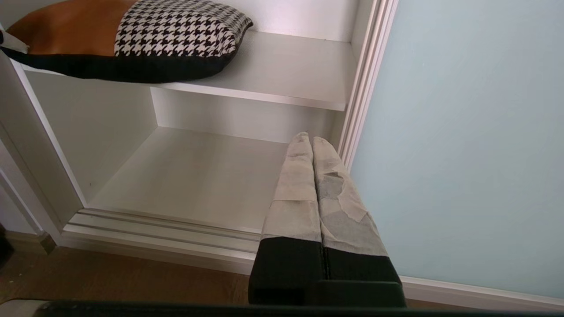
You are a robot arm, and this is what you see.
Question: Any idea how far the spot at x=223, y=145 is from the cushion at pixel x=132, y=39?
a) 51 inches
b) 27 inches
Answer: b

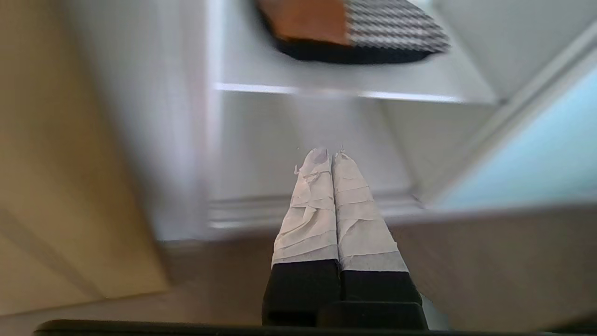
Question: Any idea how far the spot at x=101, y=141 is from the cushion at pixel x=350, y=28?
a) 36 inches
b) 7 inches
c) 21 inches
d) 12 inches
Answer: c

